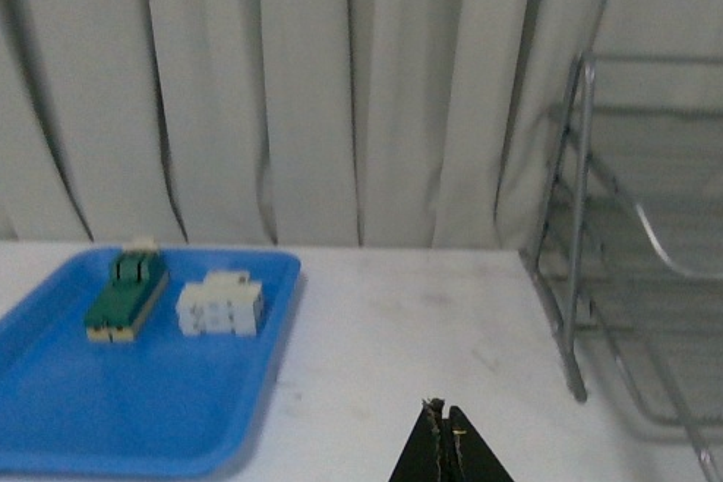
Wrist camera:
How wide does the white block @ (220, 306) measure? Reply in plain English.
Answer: I'd say 8.2 cm.
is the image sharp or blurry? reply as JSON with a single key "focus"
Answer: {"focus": "blurry"}
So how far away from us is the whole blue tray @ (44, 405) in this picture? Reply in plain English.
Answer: About 50.2 cm.
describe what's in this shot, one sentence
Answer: A blue tray holding a green-and-cream object and a white blocky object sits on a white surface, with a grey metal wire rack on the right, a pale curtain behind, and dark gripper tips at the bottom edge.
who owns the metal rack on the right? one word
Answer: Unknown
